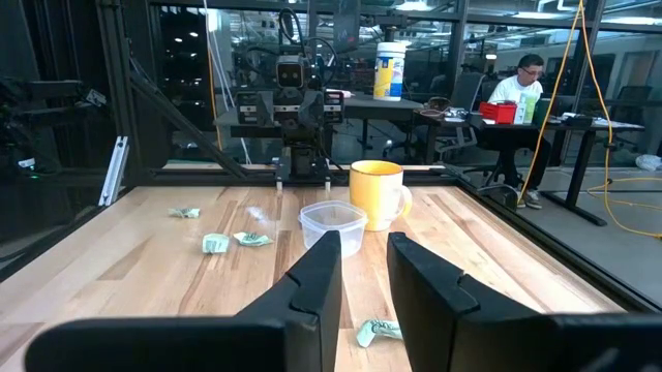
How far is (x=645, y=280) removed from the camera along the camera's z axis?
1954mm

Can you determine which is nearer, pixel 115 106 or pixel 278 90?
pixel 278 90

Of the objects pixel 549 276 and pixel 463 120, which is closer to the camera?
pixel 549 276

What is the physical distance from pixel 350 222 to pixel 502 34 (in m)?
3.985

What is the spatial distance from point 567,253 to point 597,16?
437.1 centimetres

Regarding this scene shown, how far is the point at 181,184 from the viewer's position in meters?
0.746

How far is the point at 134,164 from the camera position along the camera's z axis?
2.350 feet

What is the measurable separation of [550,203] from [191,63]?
3704 millimetres

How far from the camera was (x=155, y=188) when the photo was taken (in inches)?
28.08

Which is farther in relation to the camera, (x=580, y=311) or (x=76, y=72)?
(x=76, y=72)

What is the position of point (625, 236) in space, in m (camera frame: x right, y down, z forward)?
(2.184, 0.368, 2.505)

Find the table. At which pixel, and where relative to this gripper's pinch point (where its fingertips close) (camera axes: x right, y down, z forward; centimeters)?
[238,281], offset (-12.8, 9.6, 29.9)

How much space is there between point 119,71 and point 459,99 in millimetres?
3192

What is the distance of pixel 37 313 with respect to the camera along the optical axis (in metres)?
0.343

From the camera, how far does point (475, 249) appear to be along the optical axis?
50.6 centimetres

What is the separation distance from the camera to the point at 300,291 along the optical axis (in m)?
0.068

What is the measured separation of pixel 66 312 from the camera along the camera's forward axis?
34.6 centimetres

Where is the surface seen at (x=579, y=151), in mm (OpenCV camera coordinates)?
(2198, -323, 2993)
